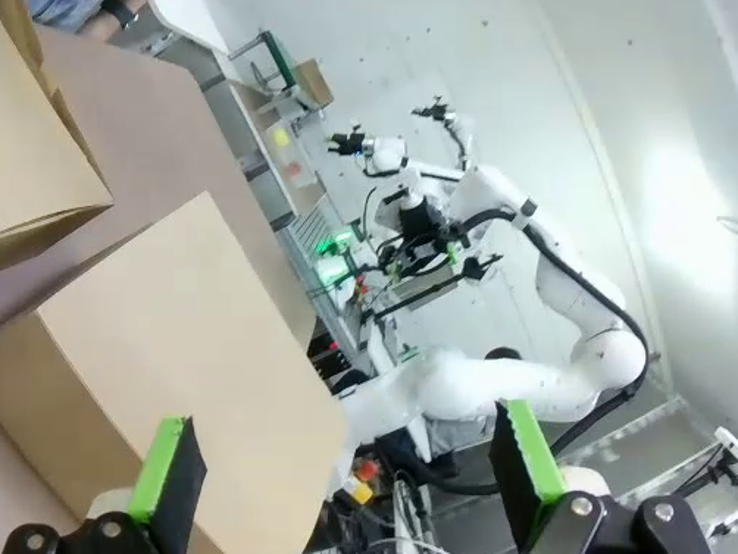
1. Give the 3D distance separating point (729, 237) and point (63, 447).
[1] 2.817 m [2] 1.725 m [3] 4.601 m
1
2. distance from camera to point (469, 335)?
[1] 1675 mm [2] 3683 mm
2
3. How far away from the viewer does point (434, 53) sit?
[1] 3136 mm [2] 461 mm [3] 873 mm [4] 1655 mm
1
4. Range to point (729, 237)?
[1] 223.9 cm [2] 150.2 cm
1
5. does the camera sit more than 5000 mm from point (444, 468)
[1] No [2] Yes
1
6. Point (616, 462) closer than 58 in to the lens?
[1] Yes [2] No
2
